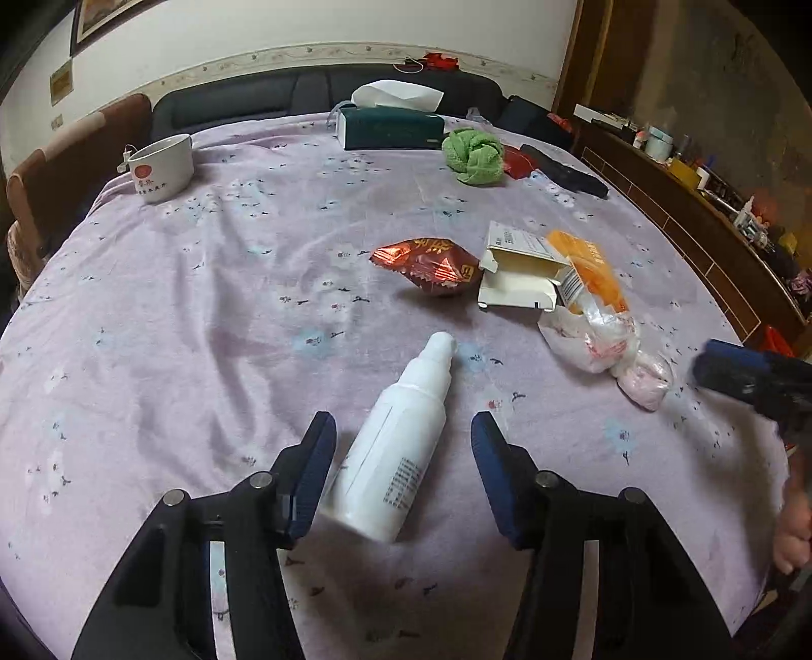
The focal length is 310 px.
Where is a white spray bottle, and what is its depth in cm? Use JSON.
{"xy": [396, 447], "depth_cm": 10.4}
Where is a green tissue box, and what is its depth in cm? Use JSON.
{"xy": [391, 127], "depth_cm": 35.6}
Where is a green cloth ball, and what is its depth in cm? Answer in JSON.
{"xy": [475, 155], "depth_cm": 30.9}
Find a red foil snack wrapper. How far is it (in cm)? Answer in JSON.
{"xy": [432, 264], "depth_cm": 16.0}
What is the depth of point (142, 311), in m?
0.157
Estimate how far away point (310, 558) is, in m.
0.096
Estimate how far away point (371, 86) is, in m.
0.345
